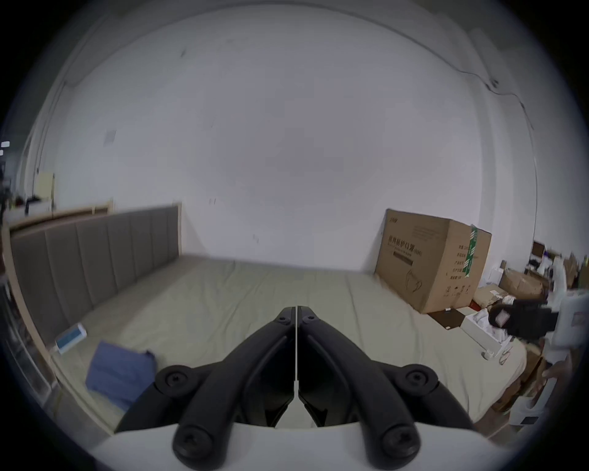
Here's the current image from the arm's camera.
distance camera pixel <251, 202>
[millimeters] 1128 mm
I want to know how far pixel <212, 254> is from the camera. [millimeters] 1181 mm
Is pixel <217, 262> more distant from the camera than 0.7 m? yes
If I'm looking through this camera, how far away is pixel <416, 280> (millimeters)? 788 mm
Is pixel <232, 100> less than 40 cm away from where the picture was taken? no
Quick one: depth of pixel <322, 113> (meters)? 1.022 m
